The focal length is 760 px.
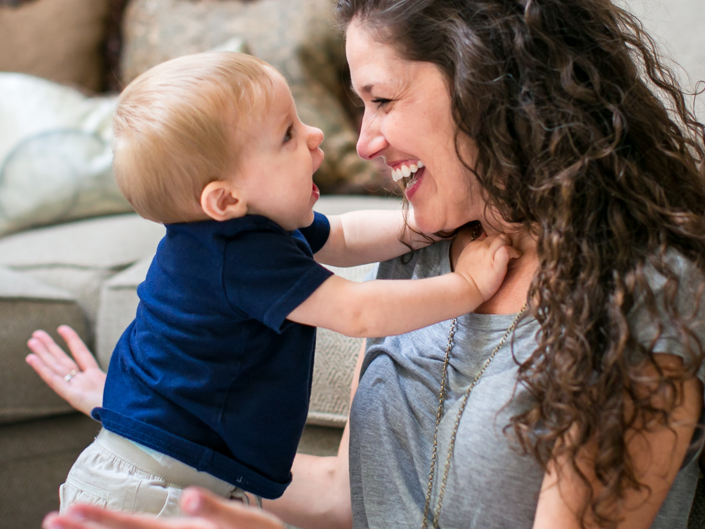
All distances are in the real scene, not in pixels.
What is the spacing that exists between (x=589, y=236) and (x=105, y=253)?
1.10m

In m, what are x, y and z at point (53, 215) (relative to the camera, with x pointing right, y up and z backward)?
(-0.72, 0.12, -1.81)

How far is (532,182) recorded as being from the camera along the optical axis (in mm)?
786

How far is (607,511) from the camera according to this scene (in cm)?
67

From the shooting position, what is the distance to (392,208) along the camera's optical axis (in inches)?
46.6

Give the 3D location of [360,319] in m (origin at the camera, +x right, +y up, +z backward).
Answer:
(0.01, -0.06, -0.77)

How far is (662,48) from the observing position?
147 cm

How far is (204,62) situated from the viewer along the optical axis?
81cm

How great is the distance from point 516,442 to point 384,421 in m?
0.19

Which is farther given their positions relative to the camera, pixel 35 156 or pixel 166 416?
pixel 35 156

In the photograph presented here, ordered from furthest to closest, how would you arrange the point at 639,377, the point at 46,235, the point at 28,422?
the point at 46,235, the point at 28,422, the point at 639,377

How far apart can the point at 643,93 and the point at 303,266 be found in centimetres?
40

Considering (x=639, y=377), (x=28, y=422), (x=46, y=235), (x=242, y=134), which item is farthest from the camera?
(x=46, y=235)

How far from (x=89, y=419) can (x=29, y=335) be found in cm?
22

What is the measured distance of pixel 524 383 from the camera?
2.41 feet

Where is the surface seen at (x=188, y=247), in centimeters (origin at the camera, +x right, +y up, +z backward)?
(-18, 2, -82)

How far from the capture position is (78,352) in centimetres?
112

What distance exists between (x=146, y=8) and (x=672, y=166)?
1642 millimetres

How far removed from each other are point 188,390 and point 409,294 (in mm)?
263

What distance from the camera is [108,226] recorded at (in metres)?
1.69

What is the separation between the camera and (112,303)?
1332 millimetres

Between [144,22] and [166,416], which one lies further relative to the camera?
[144,22]
